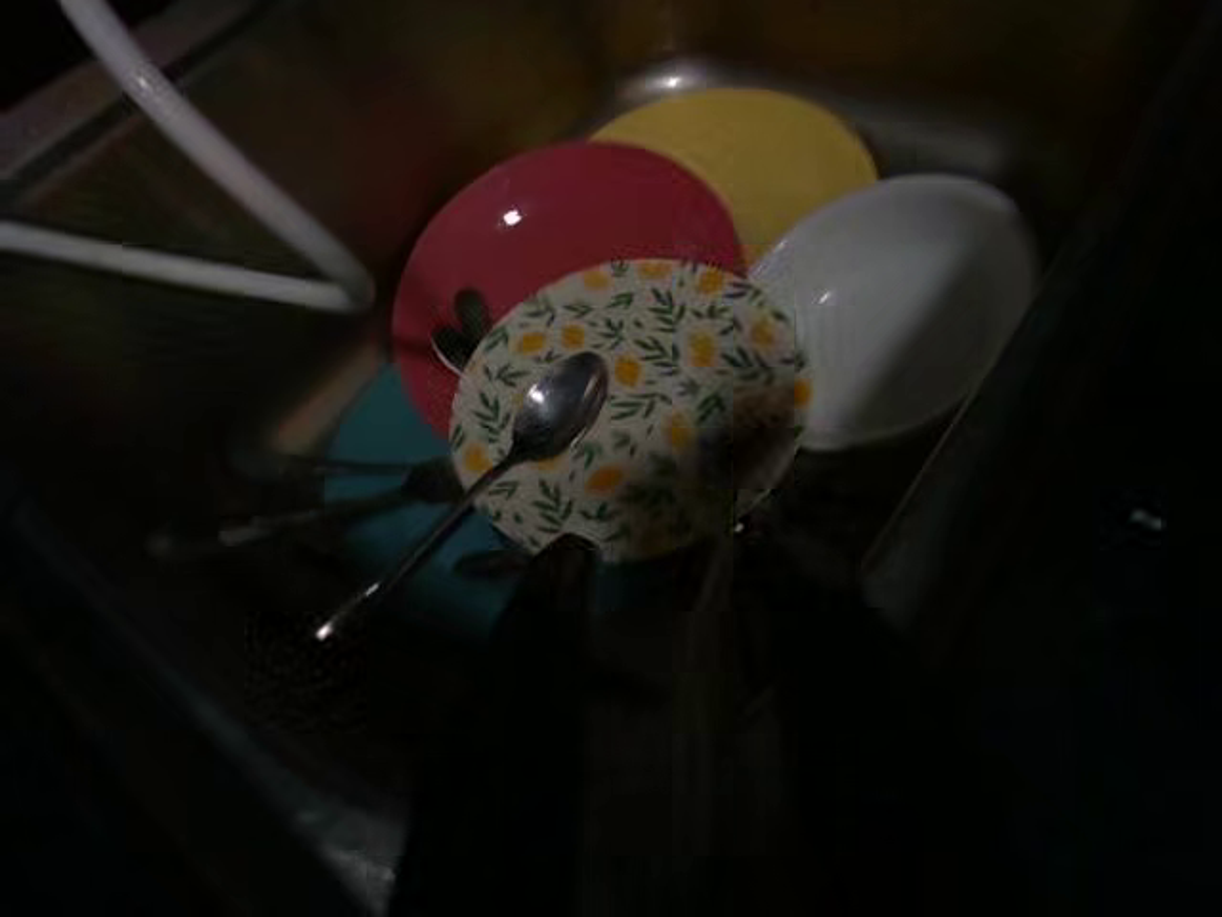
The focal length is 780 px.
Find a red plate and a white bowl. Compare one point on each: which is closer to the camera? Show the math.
Red plate: pixel (566, 209), depth ≈ 48.8 cm
White bowl: pixel (905, 277), depth ≈ 41.6 cm
Depths: 41.6 < 48.8
Closer to the camera: white bowl
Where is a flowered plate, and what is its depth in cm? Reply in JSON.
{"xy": [694, 438], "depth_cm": 39.2}
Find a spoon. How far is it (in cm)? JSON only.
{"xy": [562, 405], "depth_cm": 41.4}
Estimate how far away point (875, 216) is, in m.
0.416
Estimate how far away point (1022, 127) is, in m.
0.467
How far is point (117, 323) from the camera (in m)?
0.339
